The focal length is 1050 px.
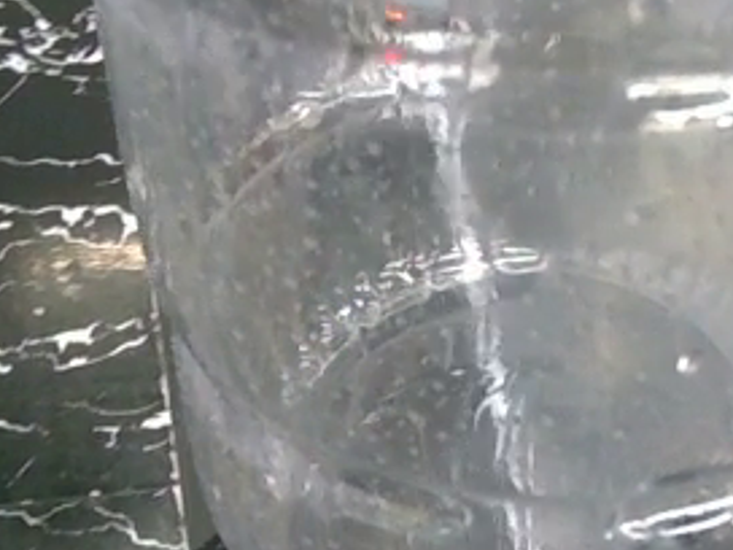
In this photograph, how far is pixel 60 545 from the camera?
48.7cm

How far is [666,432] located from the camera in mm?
79

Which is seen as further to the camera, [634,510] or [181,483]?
[181,483]

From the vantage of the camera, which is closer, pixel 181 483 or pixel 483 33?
pixel 483 33

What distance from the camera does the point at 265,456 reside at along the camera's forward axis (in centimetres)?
8.7

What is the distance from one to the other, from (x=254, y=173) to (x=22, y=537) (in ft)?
1.474

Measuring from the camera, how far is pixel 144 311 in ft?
1.780

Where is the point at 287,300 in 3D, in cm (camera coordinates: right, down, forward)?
(-0.6, 0.2, 8.1)

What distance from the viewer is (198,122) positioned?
0.259ft

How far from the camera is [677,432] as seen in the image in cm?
7.9

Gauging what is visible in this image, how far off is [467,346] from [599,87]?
21 mm

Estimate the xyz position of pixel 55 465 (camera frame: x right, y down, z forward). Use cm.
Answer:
(-14.2, 8.9, 50.2)

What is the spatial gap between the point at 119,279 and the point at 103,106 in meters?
0.099

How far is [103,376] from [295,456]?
45.5cm

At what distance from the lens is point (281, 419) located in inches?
3.34

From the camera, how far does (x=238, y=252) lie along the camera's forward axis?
3.21 inches

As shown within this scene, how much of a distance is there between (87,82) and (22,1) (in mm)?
56

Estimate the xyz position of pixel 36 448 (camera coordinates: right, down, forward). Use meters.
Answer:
(-0.150, 0.081, 0.503)

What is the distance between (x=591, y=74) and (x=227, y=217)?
0.094 feet

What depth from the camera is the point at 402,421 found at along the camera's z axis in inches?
3.15

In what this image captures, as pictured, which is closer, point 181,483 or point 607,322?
point 607,322
